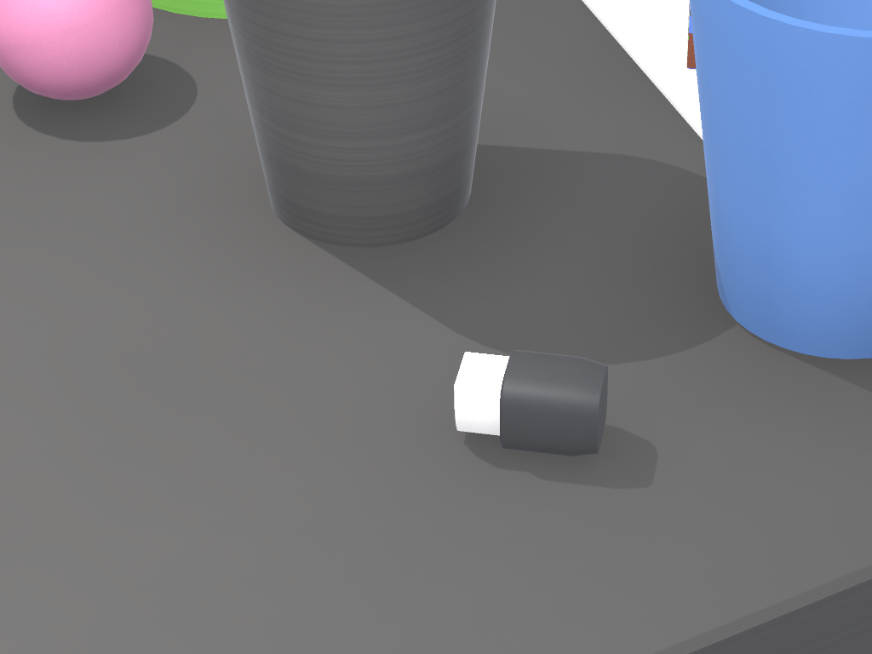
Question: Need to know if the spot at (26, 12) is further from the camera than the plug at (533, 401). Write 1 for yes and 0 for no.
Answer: 1

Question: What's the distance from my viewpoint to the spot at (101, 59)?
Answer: Approximately 0.599 m.

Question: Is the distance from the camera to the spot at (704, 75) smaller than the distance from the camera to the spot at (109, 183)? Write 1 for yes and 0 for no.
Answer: 1

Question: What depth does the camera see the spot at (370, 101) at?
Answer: Approximately 0.526 m.

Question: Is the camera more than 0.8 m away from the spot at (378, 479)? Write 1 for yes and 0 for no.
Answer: 0

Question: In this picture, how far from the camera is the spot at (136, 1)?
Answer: Approximately 0.603 m.

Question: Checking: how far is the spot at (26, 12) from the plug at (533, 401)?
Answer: Approximately 0.206 m.

